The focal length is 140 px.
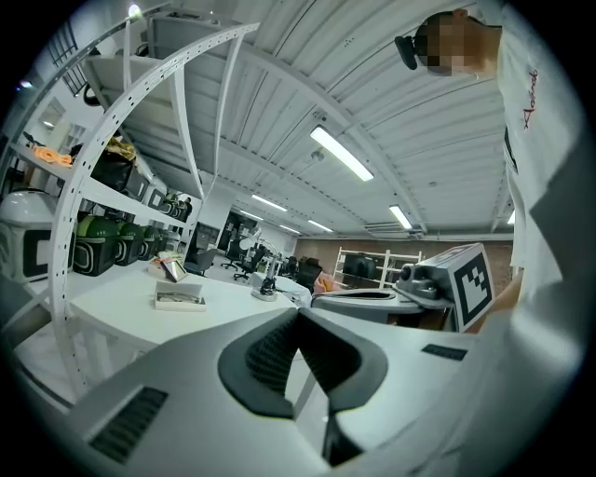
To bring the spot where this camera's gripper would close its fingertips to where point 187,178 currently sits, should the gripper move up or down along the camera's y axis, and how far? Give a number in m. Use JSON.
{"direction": "up", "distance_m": 0.575}

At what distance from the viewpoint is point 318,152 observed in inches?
71.40

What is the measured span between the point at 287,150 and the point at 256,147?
25.85 inches

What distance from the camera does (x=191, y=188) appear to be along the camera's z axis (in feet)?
4.22

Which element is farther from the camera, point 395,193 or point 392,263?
point 392,263

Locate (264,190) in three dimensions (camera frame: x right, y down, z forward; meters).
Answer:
(-1.014, -1.454, 4.258)

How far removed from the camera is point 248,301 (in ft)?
2.00

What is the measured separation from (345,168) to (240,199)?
3.47 m

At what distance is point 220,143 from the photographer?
229.8 centimetres

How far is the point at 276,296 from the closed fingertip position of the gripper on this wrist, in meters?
0.71

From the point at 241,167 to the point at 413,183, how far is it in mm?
3914

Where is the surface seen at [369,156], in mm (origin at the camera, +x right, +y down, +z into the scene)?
(1183, -1304, 1973)

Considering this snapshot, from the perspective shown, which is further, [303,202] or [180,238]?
[303,202]

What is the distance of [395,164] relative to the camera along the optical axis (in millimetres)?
1914

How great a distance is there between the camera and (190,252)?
86.22 inches

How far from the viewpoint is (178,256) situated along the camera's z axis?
1268mm

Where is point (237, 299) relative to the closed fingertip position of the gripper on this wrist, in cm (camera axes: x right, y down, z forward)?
(-28.3, 23.7, 47.4)

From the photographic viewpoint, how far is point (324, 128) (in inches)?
56.04

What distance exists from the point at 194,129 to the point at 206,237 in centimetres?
407.1

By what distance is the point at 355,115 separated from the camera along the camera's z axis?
4.575 feet

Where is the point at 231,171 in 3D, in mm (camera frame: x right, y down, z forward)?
(-1890, -1864, 3626)

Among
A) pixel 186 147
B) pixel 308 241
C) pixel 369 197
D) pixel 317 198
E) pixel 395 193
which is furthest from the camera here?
pixel 308 241

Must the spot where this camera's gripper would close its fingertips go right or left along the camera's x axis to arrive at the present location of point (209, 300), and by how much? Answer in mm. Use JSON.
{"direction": "left", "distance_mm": 348}

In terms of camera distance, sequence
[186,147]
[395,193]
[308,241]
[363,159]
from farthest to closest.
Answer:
[308,241], [395,193], [363,159], [186,147]

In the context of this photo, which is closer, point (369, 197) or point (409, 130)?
point (409, 130)

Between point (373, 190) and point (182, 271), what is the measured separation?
11.073ft

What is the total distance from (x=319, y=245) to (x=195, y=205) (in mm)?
4730
